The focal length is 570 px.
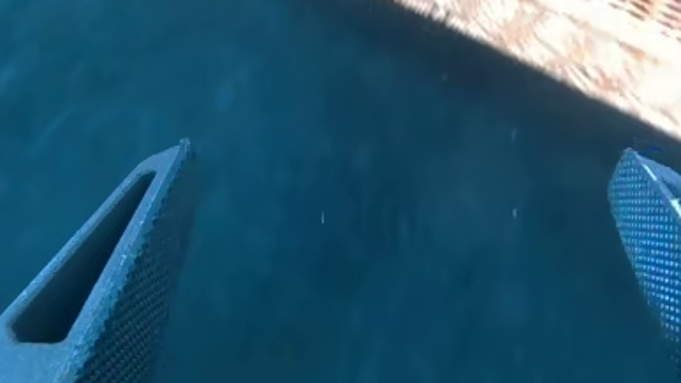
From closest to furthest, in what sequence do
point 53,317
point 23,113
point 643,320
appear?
1. point 53,317
2. point 643,320
3. point 23,113

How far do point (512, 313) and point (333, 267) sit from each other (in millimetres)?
91

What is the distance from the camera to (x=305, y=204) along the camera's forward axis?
11.37 inches

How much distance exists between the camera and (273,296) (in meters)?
0.282

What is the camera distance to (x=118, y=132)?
0.973 feet

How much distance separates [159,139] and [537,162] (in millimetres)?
193

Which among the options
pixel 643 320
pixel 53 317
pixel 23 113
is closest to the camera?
pixel 53 317

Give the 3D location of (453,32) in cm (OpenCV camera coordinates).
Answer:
(6.0, -8.4, 29.9)

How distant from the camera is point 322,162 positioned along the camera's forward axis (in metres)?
0.292

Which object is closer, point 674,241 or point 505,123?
point 674,241

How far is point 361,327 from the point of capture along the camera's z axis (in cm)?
27.8

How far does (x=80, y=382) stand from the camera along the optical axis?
79mm

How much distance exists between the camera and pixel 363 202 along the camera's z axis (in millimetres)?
288

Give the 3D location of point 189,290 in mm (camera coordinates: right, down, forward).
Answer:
(-74, 49, 284)

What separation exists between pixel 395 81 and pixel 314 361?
0.146 meters

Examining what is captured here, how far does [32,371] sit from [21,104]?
0.266 meters

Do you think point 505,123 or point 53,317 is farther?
point 505,123

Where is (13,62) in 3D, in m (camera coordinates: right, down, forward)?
(-0.172, -0.068, 0.307)

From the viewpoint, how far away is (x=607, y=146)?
28.6cm

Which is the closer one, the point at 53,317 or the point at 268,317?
the point at 53,317

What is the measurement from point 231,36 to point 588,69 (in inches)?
7.14

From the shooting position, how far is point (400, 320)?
278 mm

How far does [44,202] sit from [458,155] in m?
0.211
